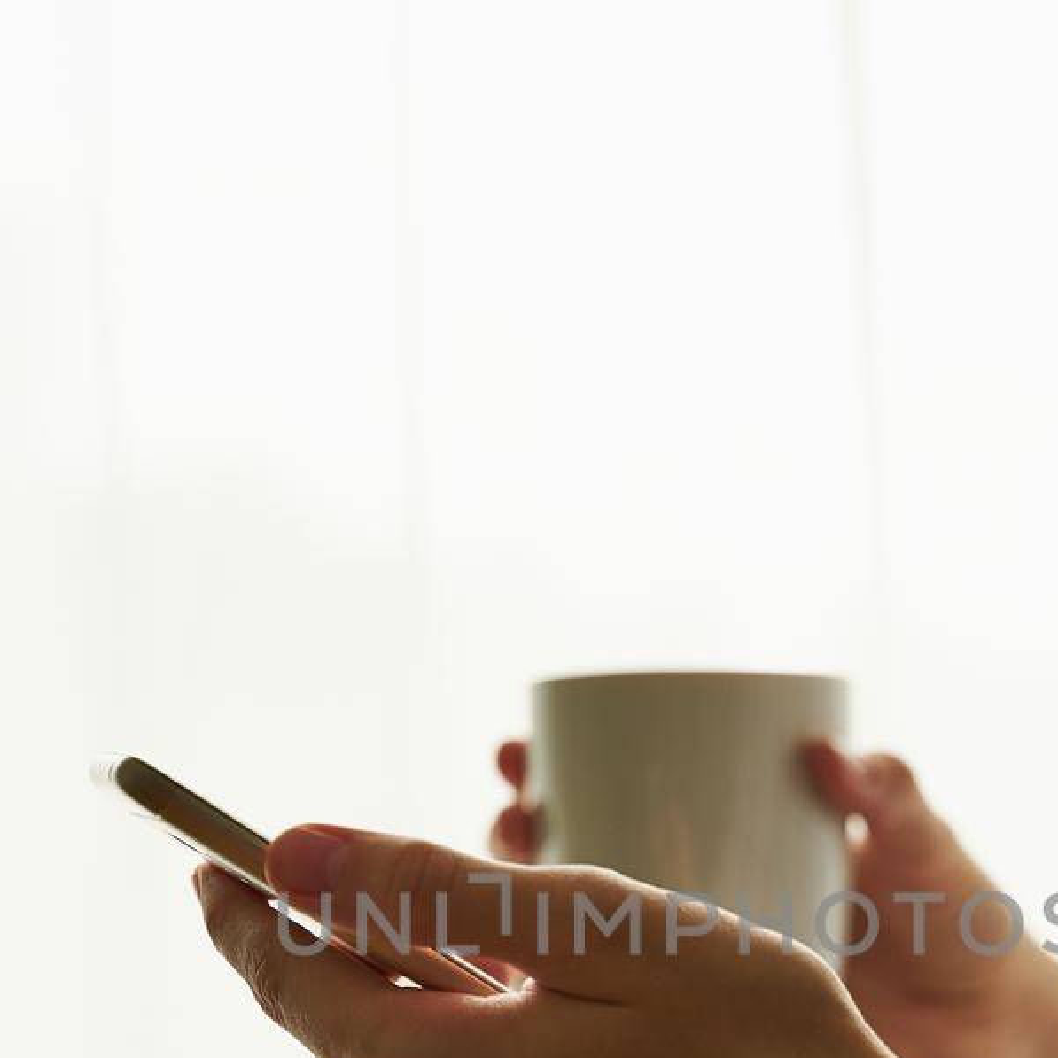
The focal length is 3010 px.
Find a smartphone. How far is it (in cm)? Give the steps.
Location: (252, 867)
Edge pixels: (105, 764), (507, 991)
Span in pixels = √((507 − 105)² + (991 − 764)²) = 462 px
True span ≈ 10.3 cm
Distance = focal length × true span ÷ span in pixels = 3010 × 10.3 ÷ 462 = 67.1 cm
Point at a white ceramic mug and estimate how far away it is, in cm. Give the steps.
Location: (697, 787)
Edge pixels: (532, 720), (844, 849)
Span in pixels = √((844 − 532)² + (849 − 720)²) = 338 px
True span ≈ 9.1 cm
Distance = focal length × true span ÷ span in pixels = 3010 × 9.1 ÷ 338 = 81.0 cm
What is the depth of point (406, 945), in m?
0.66
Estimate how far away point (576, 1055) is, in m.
0.64
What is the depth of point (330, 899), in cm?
66.3
